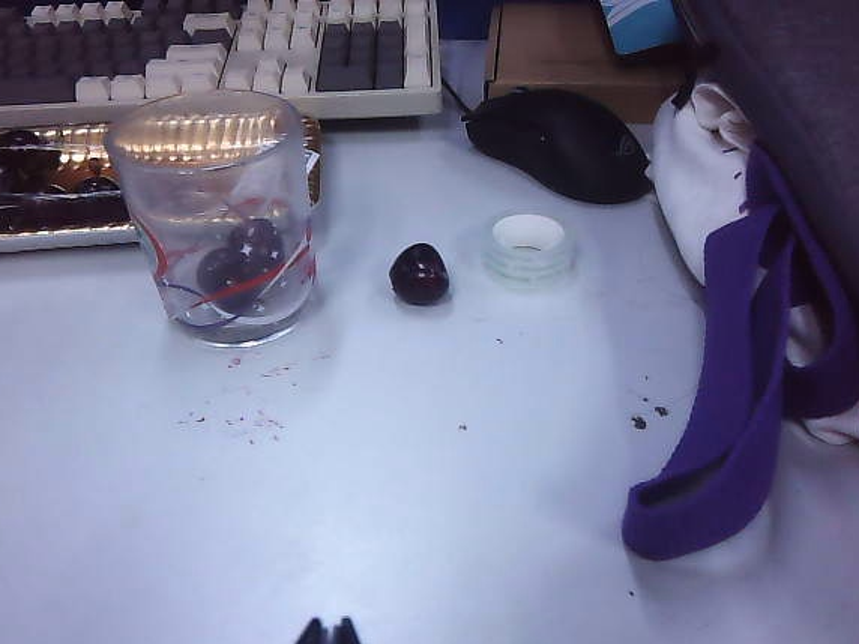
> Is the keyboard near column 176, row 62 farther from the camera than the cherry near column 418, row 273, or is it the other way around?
The keyboard.
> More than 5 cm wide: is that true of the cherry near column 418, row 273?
No.
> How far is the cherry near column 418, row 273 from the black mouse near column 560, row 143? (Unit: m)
0.144 m.
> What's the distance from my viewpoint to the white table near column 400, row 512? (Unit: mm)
244 mm.
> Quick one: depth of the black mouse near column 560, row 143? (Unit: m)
0.398 m.
